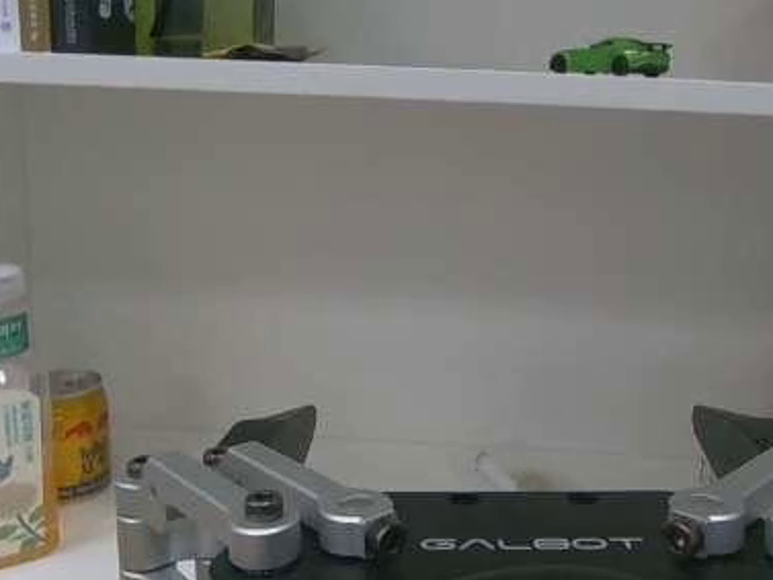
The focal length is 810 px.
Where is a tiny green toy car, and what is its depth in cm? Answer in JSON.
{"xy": [622, 56], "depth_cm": 50.2}
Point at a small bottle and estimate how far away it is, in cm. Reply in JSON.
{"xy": [7, 507], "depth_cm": 53.8}
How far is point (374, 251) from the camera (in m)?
0.731
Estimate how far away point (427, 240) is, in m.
0.728
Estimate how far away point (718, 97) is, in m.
0.459
